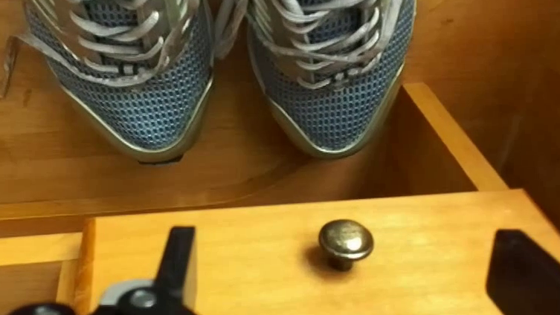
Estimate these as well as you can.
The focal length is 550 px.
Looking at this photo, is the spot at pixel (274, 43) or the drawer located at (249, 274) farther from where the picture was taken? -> spot at pixel (274, 43)
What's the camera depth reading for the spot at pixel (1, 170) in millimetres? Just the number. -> 390
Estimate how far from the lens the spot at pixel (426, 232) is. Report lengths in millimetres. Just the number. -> 240
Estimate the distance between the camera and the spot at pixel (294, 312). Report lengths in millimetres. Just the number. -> 200
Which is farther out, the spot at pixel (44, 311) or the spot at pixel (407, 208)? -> spot at pixel (407, 208)
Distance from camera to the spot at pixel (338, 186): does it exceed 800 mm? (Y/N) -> N
